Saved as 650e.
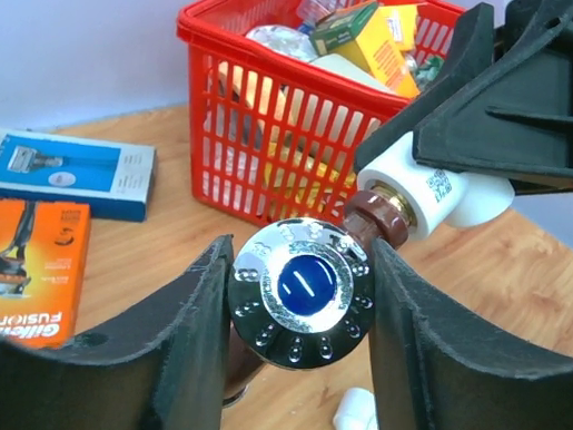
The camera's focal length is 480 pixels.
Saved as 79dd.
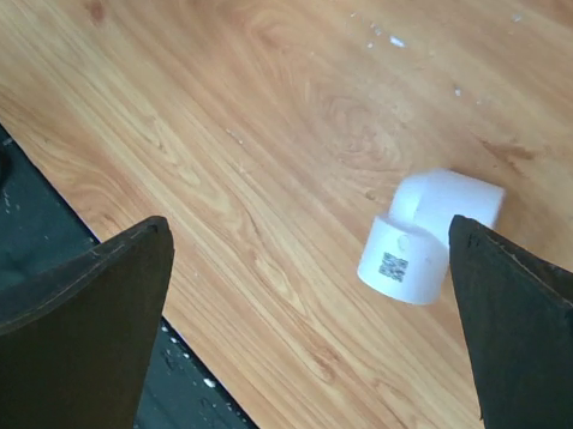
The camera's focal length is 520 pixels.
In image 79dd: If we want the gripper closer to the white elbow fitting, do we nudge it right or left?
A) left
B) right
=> B
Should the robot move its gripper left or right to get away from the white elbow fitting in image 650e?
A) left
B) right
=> A
